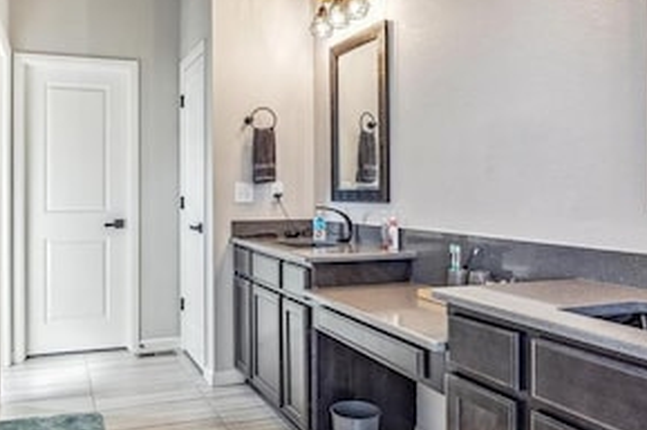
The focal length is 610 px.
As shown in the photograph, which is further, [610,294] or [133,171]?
[133,171]

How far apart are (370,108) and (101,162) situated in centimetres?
219

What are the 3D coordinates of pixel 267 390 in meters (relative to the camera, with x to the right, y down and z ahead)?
(-0.33, 0.95, 3.39)

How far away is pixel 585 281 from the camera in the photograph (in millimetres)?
2080

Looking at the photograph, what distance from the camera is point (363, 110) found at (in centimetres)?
337

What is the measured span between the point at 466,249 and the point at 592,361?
3.92 feet

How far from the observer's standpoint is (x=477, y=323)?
1.74 meters

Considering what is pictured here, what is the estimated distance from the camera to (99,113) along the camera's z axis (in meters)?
4.36

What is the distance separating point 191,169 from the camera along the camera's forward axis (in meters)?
4.21

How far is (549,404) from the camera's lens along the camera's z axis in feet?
5.07

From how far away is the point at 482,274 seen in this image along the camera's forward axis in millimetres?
2475

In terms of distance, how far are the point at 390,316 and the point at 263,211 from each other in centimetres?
177

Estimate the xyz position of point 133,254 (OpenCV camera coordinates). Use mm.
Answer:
(-1432, 283, 4454)

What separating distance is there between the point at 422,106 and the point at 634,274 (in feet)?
4.17

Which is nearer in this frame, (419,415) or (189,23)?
(419,415)

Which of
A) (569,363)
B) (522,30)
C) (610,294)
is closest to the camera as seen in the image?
(569,363)

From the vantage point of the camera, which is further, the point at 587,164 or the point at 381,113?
the point at 381,113

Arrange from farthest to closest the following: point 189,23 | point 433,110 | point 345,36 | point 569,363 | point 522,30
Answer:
point 189,23 > point 345,36 > point 433,110 > point 522,30 > point 569,363

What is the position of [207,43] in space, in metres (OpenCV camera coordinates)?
(-0.75, -1.09, 3.76)

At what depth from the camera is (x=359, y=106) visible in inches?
134

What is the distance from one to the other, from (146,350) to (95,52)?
2221 millimetres

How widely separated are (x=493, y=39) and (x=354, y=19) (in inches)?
41.9

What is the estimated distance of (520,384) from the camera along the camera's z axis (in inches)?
63.8
